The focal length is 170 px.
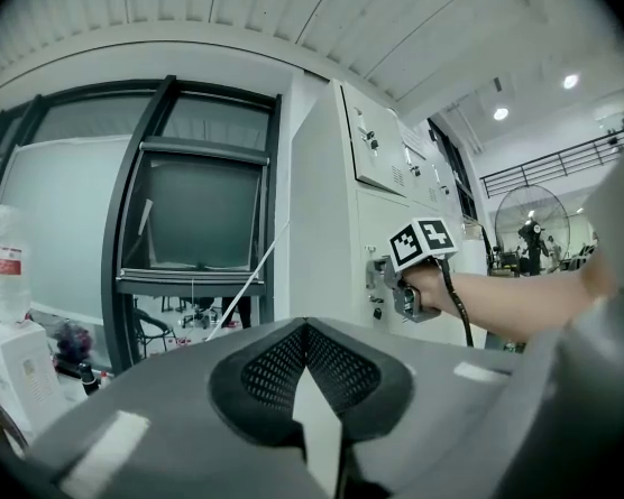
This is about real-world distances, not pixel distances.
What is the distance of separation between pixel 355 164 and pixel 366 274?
297mm

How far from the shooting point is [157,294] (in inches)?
27.09

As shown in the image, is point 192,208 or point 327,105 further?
point 192,208

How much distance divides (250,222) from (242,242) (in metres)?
0.15

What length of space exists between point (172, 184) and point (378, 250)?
1.23m

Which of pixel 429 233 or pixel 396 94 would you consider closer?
pixel 429 233

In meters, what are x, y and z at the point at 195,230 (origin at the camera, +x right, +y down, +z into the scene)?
(-0.767, -0.119, 0.982)

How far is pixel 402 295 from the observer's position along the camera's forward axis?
0.906 ft

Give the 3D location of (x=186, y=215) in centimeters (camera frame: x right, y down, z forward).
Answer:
(-81.7, -21.3, 94.1)

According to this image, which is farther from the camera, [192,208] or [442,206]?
[192,208]

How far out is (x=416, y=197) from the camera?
580 mm

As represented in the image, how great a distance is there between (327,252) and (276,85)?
1483 mm

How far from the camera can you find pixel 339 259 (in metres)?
0.43

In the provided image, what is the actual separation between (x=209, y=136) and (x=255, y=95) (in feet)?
1.76

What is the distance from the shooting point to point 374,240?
0.43 metres

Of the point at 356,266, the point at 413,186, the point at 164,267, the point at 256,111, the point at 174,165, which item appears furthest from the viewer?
the point at 256,111

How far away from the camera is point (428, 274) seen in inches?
9.85

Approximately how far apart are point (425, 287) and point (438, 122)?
227.08 inches

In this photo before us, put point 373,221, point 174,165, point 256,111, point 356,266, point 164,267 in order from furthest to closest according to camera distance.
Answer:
point 256,111 > point 164,267 > point 174,165 > point 373,221 > point 356,266

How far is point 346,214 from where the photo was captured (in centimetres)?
41.0

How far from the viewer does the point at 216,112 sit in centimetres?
103.1

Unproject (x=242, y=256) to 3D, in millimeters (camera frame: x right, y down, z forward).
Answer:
(-475, 49, 1117)

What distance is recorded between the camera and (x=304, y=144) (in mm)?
659
